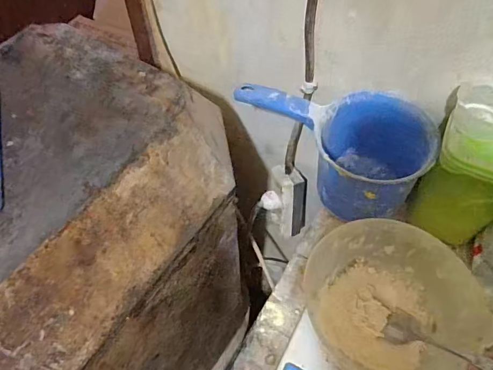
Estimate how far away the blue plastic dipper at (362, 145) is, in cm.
54.7
